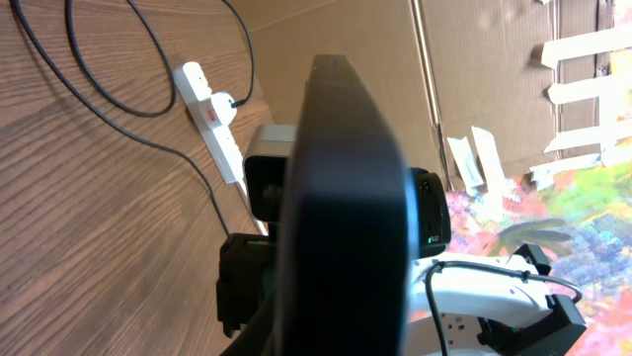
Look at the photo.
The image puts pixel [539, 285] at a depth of thirty-four centimetres.
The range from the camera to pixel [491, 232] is one hundred six centimetres.
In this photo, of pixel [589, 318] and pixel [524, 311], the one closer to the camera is pixel [524, 311].
